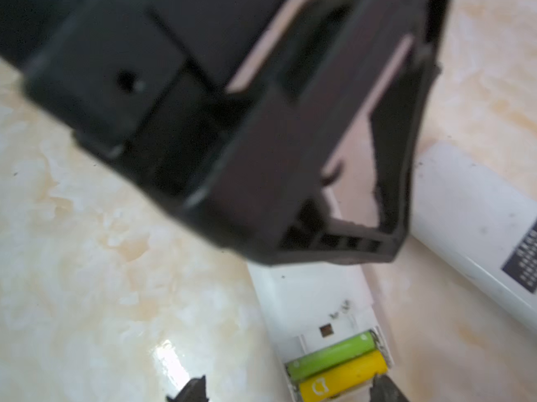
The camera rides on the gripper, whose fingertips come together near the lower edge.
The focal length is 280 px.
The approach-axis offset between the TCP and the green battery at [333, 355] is 3.0 centimetres.
